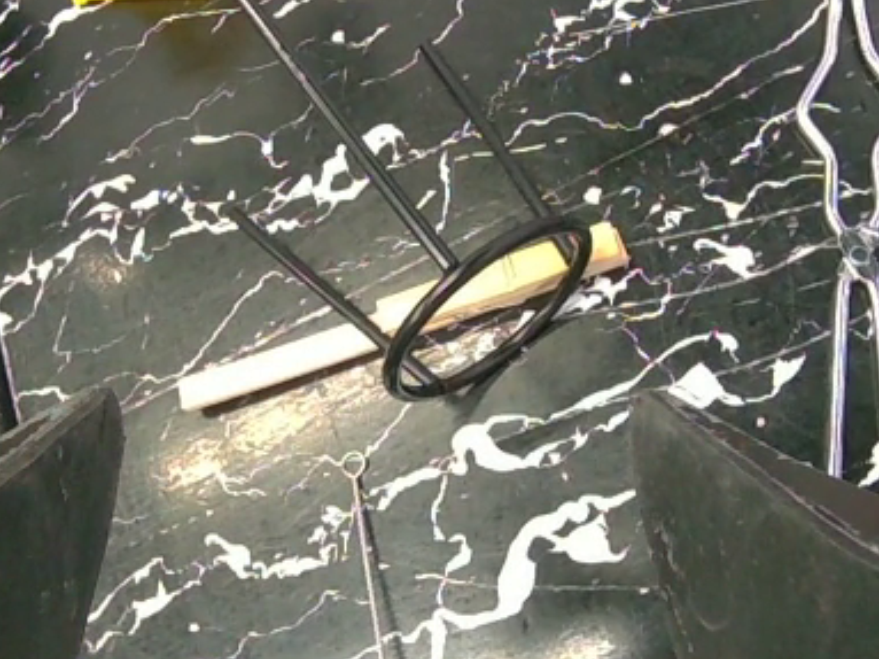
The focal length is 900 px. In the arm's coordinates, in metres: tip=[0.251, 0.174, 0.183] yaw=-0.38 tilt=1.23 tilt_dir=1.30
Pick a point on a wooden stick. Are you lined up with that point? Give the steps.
Wooden stick: at (524, 274)
Spot straight below the gripper: (532, 516)
Gap right in the image ≈ 0.004 m
Gap up in the image ≈ 0.080 m
Image right, in the arm's axes = (cos(yaw), sin(yaw)) = (cos(-0.38), sin(-0.38)) = (0.929, -0.371)
Image up, in the arm's axes = (-sin(yaw), cos(yaw)) = (0.371, 0.929)
Move = gap right × image right + gap up × image up = 0.004 × (0.929, -0.371) + 0.080 × (0.371, 0.929) = (0.033, 0.073) m
Target = tip + move = (0.251, 0.174) + (0.033, 0.073) = (0.284, 0.247) m
Distance to move = √(0.033² + 0.073²) = 0.080 m
Lined up (within 0.02 m)? 0.080 ≥ 0.02, so no
